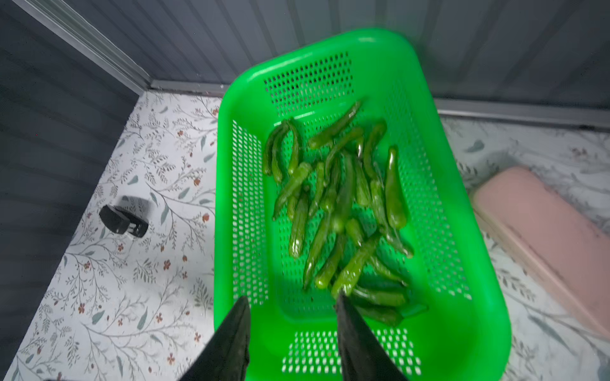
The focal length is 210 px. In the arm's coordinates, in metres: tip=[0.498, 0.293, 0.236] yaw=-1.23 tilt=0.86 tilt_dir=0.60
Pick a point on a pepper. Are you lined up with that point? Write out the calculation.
Pepper: at (325, 137)
Going straight down, the gripper lands at: (340, 286)
Gap right in the picture ≈ -0.011 m
Gap up in the picture ≈ 0.200 m
Picture right, in the arm's axes = (cos(yaw), sin(yaw)) = (cos(-1.23), sin(-1.23)) = (0.334, -0.942)
Picture up, in the arm's axes = (-sin(yaw), cos(yaw)) = (0.942, 0.334)
Move = gap right × picture right + gap up × picture up = -0.011 × (0.334, -0.942) + 0.200 × (0.942, 0.334) = (0.185, 0.077) m
Goal = tip + move = (0.498, 0.293) + (0.185, 0.077) = (0.683, 0.370) m
Length of the move = √(0.185² + 0.077²) = 0.200 m
Lined up (within 0.02 m)? 0.200 ≥ 0.02, so no
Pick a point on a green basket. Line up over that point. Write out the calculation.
Green basket: at (452, 343)
Going straight down, the gripper lands at: (340, 286)
Gap right in the picture ≈ 0.099 m
Gap up in the picture ≈ -0.040 m
Picture right, in the arm's axes = (cos(yaw), sin(yaw)) = (cos(-1.23), sin(-1.23)) = (0.334, -0.942)
Picture up, in the arm's axes = (-sin(yaw), cos(yaw)) = (0.942, 0.334)
Move = gap right × picture right + gap up × picture up = 0.099 × (0.334, -0.942) + (-0.040) × (0.942, 0.334) = (-0.005, -0.107) m
Goal = tip + move = (0.498, 0.293) + (-0.005, -0.107) = (0.493, 0.186) m
Length of the move = √((-0.005)² + (-0.107)²) = 0.107 m
Already lined up (within 0.02 m)? 0.107 ≥ 0.02, so no
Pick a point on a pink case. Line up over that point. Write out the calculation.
Pink case: at (547, 236)
Going straight down, the gripper lands at: (340, 286)
Gap right in the picture ≈ 0.213 m
Gap up in the picture ≈ 0.048 m
Picture right, in the arm's axes = (cos(yaw), sin(yaw)) = (cos(-1.23), sin(-1.23)) = (0.334, -0.942)
Picture up, in the arm's axes = (-sin(yaw), cos(yaw)) = (0.942, 0.334)
Move = gap right × picture right + gap up × picture up = 0.213 × (0.334, -0.942) + 0.048 × (0.942, 0.334) = (0.116, -0.185) m
Goal = tip + move = (0.498, 0.293) + (0.116, -0.185) = (0.614, 0.108) m
Length of the move = √(0.116² + (-0.185)²) = 0.218 m
Already lined up (within 0.02 m)? 0.218 ≥ 0.02, so no
